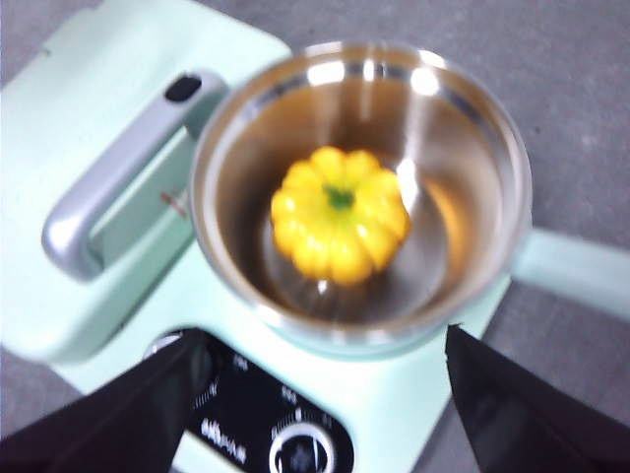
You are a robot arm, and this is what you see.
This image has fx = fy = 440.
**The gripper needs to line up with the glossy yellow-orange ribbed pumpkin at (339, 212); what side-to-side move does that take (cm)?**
0.8 cm right or so.

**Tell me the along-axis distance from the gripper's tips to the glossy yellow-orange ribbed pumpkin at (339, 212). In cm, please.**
About 11.9 cm, forward only.

